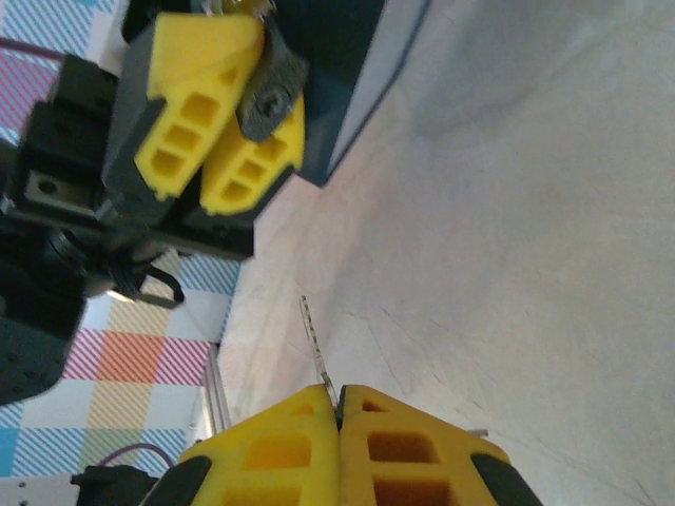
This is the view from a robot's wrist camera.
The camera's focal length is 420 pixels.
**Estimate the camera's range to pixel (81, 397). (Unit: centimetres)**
64.8 cm

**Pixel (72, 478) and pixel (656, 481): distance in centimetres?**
42.5 cm

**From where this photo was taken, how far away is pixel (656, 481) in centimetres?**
11.1 cm

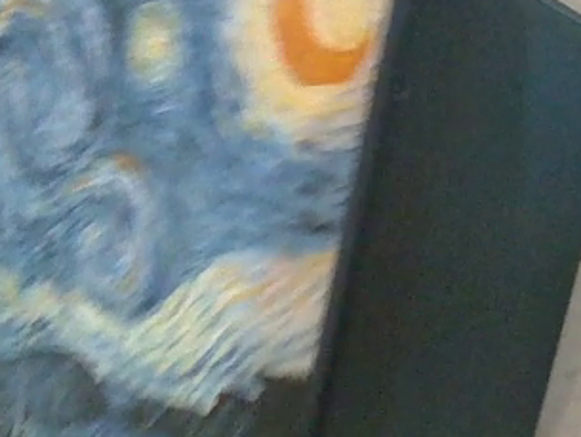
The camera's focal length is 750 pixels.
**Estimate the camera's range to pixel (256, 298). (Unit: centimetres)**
10.5 cm

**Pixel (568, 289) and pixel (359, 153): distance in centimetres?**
7.4 cm

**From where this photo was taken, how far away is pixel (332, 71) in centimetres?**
9.6 cm

